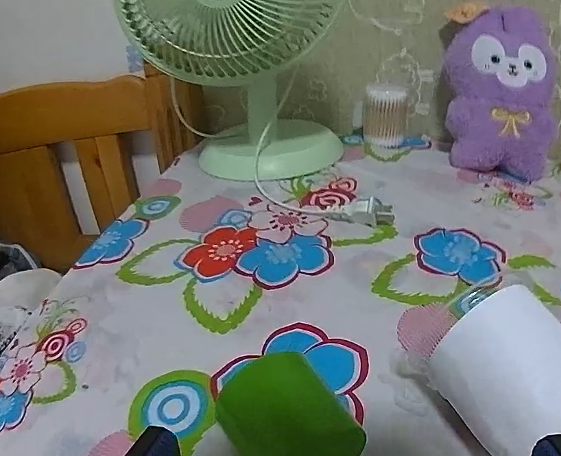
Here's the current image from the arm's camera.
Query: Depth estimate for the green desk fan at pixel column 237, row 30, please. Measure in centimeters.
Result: The green desk fan at pixel column 237, row 30 sits about 34.9 centimeters away.
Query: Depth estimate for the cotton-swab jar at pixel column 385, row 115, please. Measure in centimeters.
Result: The cotton-swab jar at pixel column 385, row 115 sits about 51.4 centimeters away.
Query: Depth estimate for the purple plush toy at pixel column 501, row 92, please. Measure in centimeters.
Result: The purple plush toy at pixel column 501, row 92 sits about 41.1 centimeters away.
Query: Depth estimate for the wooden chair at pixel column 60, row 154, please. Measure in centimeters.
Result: The wooden chair at pixel column 60, row 154 sits about 69.3 centimeters away.
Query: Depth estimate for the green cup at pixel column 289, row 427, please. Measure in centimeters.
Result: The green cup at pixel column 289, row 427 sits about 14.4 centimeters away.
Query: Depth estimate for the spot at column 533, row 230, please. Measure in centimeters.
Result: The spot at column 533, row 230 sits about 34.2 centimeters away.
